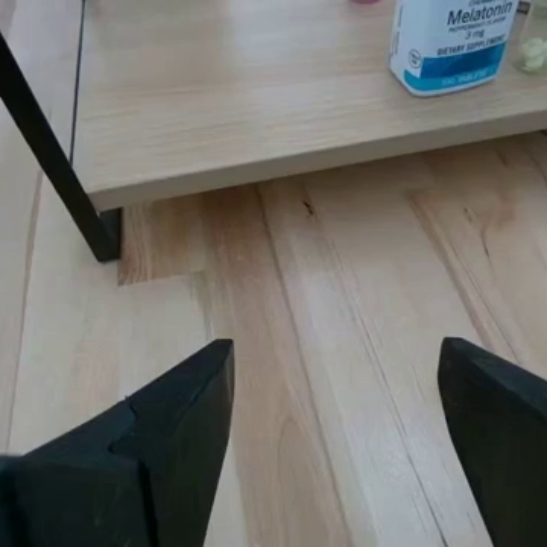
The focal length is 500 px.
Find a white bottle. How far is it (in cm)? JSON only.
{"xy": [450, 32], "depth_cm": 21.7}
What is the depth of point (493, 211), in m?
0.26
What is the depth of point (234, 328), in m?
0.23
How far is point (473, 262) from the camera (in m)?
0.24
